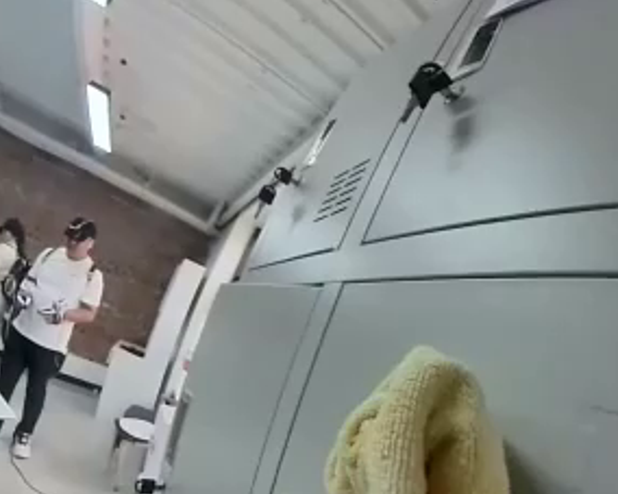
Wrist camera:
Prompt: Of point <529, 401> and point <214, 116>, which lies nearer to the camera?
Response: That's point <529, 401>.

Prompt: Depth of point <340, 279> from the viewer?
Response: Approximately 242 millimeters.

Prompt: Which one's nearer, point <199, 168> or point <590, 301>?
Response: Point <590, 301>, by the look of it.

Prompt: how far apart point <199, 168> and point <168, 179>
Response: 939 millimeters or so.

